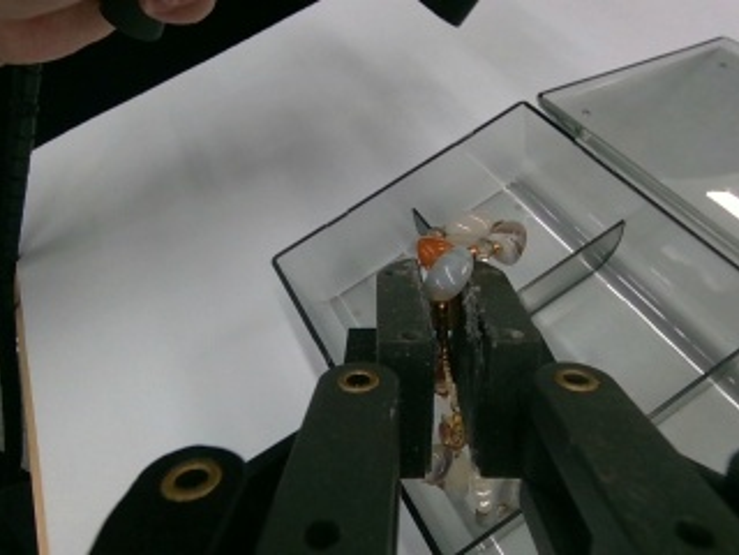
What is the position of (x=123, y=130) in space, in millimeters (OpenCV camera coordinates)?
(-169, -101, 354)

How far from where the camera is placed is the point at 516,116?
20.3 cm

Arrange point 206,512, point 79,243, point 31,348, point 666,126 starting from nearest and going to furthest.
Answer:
1. point 206,512
2. point 666,126
3. point 31,348
4. point 79,243

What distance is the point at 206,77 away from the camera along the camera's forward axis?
14.19 inches

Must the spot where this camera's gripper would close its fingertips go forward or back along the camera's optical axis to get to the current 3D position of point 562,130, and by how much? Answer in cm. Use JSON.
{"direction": "forward", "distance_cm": 8.2}

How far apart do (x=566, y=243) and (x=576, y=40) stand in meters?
0.139

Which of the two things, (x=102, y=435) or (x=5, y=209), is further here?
(x=5, y=209)

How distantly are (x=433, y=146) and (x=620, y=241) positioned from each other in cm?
11.1

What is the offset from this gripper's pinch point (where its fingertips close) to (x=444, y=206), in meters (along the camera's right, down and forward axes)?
(0.020, -0.039, 0.117)

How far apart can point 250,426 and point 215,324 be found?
0.186 ft

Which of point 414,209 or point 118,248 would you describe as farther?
point 118,248

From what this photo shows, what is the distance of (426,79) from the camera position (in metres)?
0.294

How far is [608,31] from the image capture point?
27.2 centimetres

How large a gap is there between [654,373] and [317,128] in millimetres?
220

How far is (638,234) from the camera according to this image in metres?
0.205

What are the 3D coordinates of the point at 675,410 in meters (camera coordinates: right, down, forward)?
(0.107, 0.046, 0.168)

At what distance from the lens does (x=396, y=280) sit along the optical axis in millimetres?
92

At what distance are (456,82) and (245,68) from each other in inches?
6.11

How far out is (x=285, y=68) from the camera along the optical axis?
1.118ft

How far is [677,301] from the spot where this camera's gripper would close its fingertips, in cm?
12.7

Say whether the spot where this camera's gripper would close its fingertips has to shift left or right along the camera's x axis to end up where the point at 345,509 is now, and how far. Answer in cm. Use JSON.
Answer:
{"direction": "left", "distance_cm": 1.7}

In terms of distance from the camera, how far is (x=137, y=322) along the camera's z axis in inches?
10.27

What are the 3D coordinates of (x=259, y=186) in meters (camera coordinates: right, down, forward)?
(-0.061, -0.052, 0.287)

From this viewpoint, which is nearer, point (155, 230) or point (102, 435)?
point (102, 435)

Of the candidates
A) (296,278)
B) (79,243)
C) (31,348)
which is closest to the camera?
(296,278)

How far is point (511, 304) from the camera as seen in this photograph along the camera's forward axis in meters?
0.081
